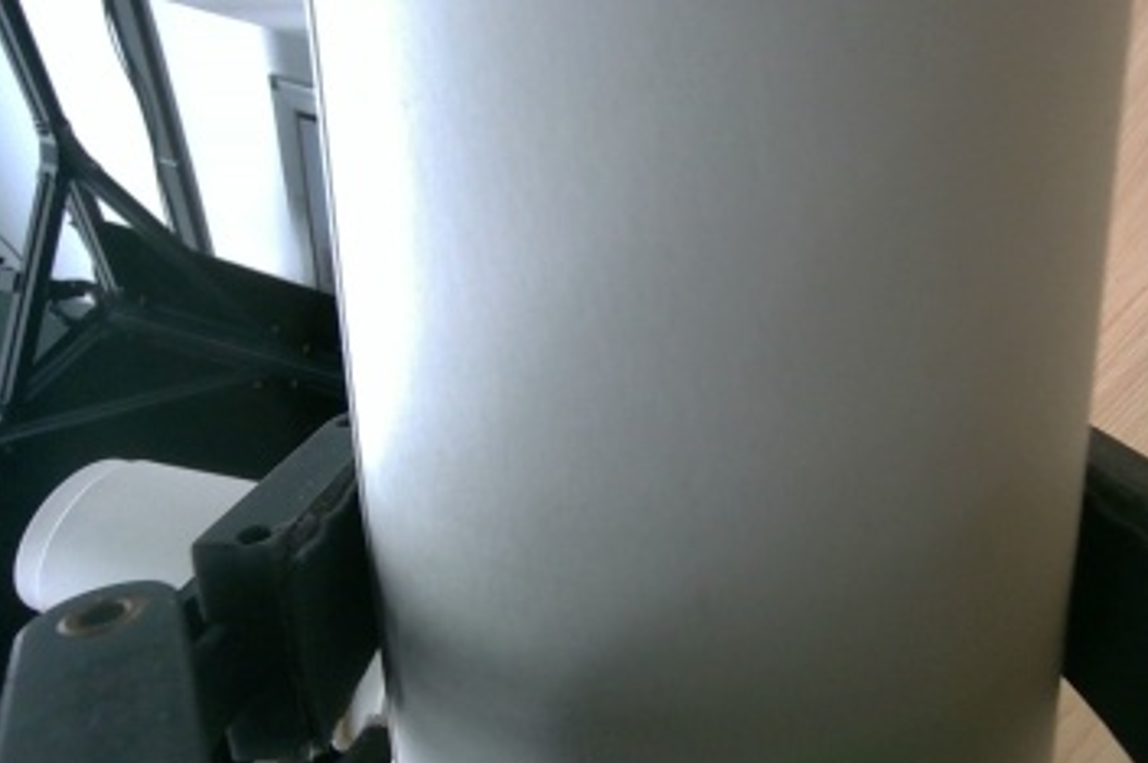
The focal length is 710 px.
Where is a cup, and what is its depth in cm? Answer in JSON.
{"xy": [728, 373], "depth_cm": 5.6}
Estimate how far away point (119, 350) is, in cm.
158.0
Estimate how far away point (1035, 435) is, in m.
0.061
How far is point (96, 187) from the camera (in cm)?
144.3
